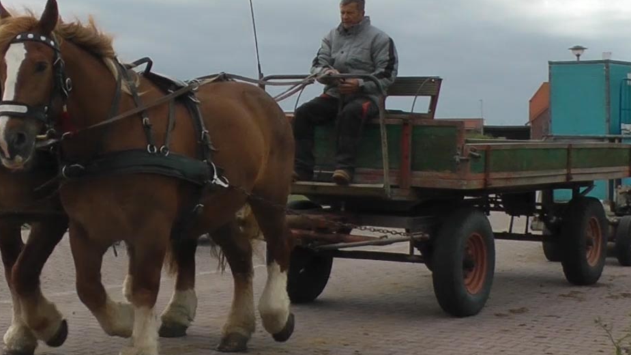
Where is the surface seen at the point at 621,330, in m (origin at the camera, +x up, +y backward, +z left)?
(-1.12, -8.73, -2.25)

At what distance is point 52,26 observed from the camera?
6.01 m

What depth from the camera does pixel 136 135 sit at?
635cm

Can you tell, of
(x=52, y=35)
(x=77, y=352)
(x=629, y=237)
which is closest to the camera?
(x=52, y=35)

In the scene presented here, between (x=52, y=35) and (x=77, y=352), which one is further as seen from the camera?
(x=77, y=352)

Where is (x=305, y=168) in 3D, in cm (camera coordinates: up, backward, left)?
(7, -926, 8)

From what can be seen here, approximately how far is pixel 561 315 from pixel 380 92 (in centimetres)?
235

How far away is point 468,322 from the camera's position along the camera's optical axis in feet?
29.7

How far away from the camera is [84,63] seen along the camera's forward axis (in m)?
6.28

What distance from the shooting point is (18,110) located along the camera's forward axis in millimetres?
5628

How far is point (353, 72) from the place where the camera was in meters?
8.82

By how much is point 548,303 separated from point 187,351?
12.6 feet

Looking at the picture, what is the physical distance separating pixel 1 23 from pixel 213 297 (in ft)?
15.3

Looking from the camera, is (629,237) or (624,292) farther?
(629,237)

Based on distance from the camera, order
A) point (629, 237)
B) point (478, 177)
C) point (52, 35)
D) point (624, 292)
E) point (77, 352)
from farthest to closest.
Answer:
point (629, 237), point (624, 292), point (478, 177), point (77, 352), point (52, 35)

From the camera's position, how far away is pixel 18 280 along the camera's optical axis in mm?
6808

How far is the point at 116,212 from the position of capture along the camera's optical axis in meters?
6.14

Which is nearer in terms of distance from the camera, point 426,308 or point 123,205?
point 123,205

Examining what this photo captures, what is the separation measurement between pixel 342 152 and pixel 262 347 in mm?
1849

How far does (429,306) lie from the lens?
32.5ft

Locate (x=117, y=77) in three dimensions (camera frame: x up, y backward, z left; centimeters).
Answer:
(55, -644, 110)

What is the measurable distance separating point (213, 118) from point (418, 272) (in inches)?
240

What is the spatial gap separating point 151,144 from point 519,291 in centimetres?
552
